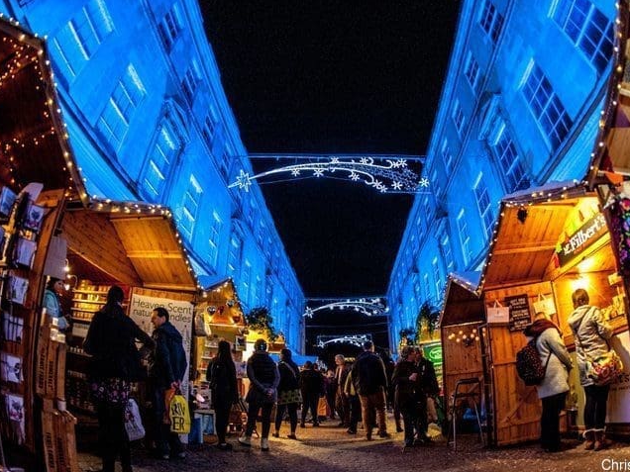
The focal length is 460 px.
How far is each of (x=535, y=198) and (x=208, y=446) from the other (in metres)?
7.39

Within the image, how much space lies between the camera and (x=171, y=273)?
943cm

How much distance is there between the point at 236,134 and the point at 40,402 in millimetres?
21063

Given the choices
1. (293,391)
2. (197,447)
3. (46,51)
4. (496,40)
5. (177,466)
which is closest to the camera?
(46,51)

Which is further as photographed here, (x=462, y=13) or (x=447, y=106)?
(x=447, y=106)

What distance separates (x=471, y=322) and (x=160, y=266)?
25.0 ft

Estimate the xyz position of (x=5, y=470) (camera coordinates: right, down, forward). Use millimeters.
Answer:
(-2523, 1916, 3839)

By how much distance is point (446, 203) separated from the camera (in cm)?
2322

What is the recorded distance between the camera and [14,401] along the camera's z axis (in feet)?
15.0

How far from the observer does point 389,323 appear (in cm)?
5134

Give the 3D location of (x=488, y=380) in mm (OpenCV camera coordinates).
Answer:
(3249, 2702, 8481)

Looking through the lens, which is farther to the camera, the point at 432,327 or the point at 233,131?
the point at 233,131

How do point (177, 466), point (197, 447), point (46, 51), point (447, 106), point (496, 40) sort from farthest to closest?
point (447, 106)
point (496, 40)
point (197, 447)
point (177, 466)
point (46, 51)

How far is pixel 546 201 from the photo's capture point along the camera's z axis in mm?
6627

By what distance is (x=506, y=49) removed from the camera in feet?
47.2

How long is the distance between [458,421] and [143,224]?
328 inches

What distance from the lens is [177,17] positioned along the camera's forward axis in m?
16.6

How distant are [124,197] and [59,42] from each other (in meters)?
4.26

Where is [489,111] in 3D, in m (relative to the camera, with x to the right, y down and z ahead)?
(6.24, -4.45, 16.20)

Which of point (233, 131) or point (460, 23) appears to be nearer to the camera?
point (460, 23)

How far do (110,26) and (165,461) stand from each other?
1100cm

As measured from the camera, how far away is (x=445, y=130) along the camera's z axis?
22.0 metres

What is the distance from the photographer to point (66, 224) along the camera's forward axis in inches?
286
